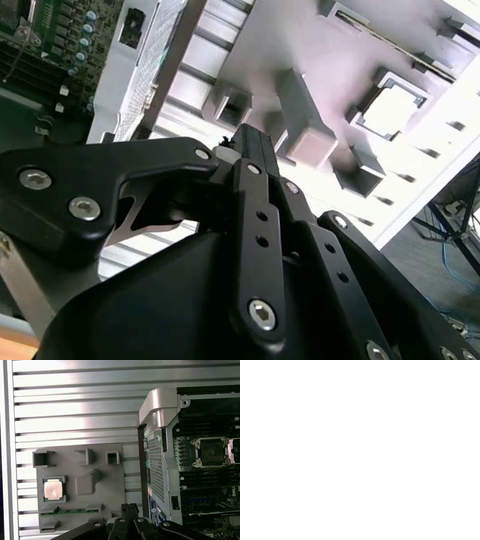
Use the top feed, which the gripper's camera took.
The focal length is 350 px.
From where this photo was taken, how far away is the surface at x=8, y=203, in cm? Maybe 7 cm.
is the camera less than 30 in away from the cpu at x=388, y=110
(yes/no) Yes.
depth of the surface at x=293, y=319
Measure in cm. 8 cm, roughly.
